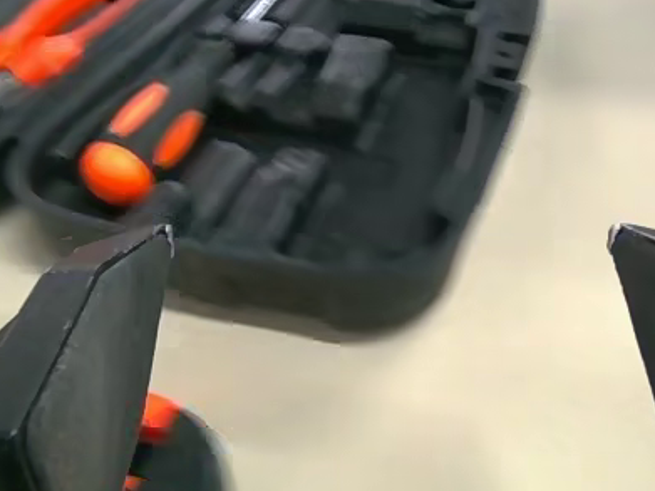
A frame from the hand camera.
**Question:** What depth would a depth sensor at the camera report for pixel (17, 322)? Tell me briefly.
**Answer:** I'd say 70 mm.

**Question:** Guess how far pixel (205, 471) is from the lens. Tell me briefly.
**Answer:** Roughly 142 mm.

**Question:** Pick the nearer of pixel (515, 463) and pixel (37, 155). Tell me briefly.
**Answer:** Pixel (515, 463) is in front.

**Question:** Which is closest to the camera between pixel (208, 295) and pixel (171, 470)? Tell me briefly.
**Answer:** The closer one is pixel (171, 470).

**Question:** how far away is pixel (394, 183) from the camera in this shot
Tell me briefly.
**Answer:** That's 204 mm.

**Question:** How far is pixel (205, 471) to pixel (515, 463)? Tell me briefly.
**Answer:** About 67 mm apart.

